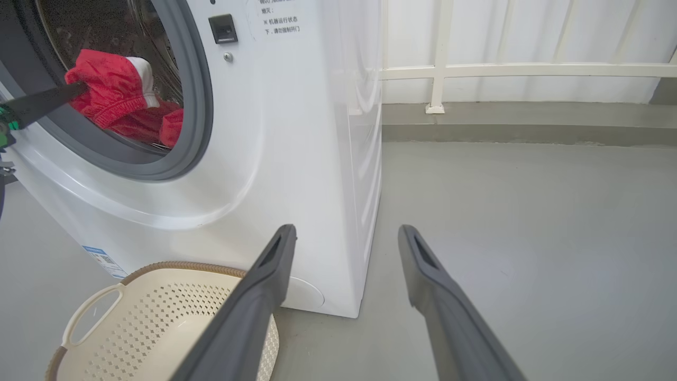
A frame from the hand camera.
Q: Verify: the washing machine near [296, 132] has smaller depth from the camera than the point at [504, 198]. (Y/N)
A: Y
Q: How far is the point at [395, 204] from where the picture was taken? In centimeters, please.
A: 75.7 centimeters
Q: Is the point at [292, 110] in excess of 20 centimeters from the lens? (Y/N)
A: Y
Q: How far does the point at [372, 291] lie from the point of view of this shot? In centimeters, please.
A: 54.0 centimeters
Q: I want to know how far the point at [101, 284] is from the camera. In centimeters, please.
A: 63.5 centimeters
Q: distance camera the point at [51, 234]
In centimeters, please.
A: 83.2 centimeters
